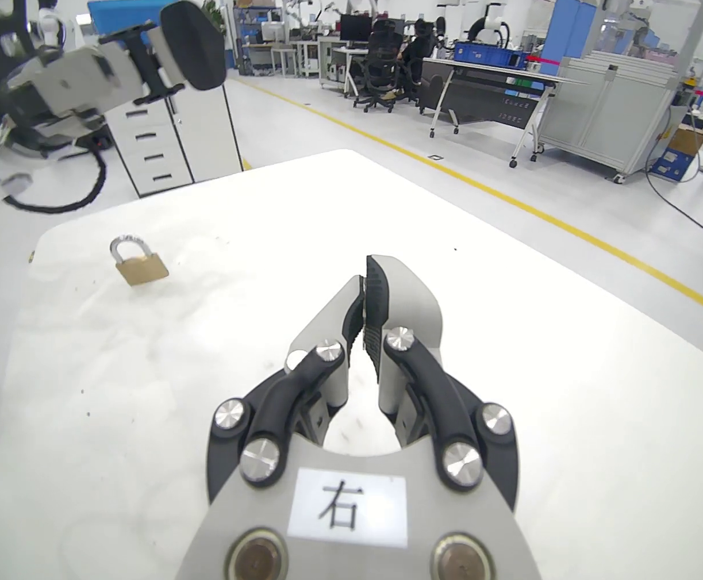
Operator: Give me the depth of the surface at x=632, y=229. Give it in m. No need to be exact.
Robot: 1.72 meters
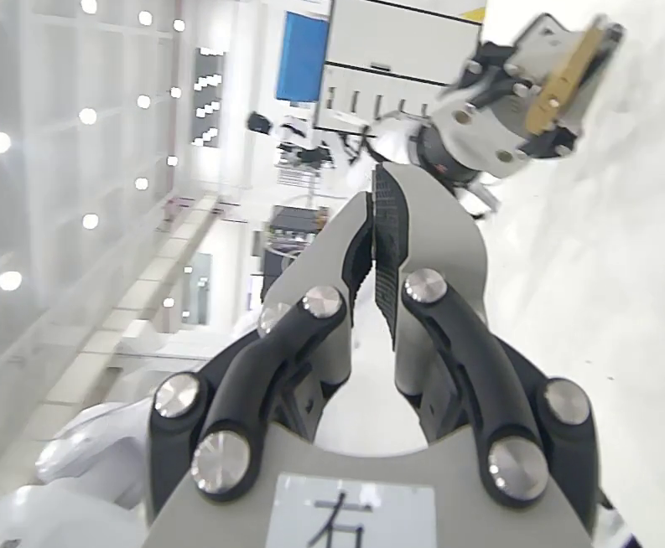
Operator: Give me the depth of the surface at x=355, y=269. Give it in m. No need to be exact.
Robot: 0.13 meters
